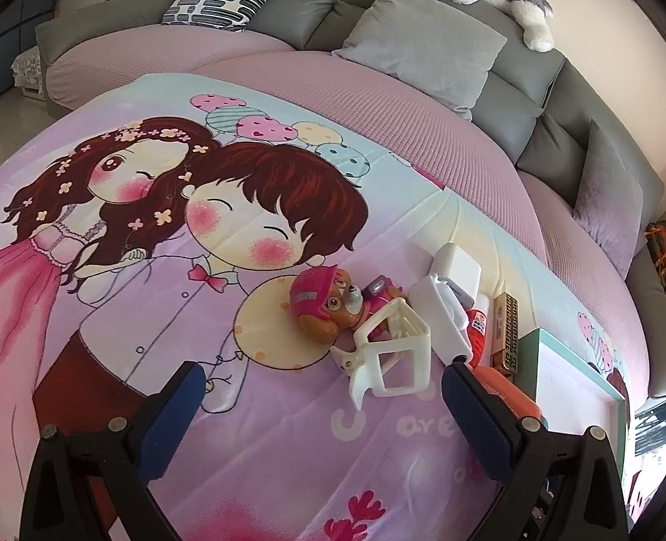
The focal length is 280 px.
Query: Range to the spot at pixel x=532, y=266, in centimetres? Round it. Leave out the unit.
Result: 31
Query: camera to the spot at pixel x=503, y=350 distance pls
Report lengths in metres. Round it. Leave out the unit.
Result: 0.19
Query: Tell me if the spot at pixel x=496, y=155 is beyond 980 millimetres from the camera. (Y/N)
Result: N.
